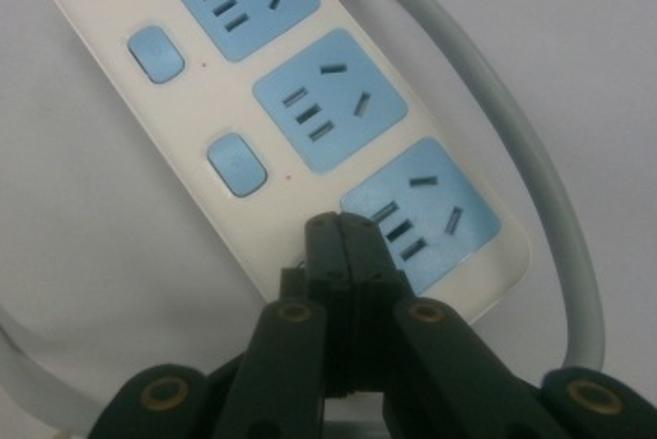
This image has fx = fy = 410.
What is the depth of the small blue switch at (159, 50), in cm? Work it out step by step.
Real size ≈ 1.1 cm
Edges: (140, 65), (170, 43)
Size in the image = sqrt((170 - 140)^2 + (65 - 43)^2) = 37 px
Distance = focal length * real size / size in the image = 410 * 1.1 / 37 = 12.2 cm
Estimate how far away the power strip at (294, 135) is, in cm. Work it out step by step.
Real size ≈ 6.8 cm
Edges: (201, 204), (389, 66)
Size in the image = sqrt((389 - 201)^2 + (204 - 66)^2) = 233 px
Distance = focal length * real size / size in the image = 410 * 6.8 / 233 = 12.0 cm
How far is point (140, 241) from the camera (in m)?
0.14
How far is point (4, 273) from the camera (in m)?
0.14
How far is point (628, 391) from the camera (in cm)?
5.5
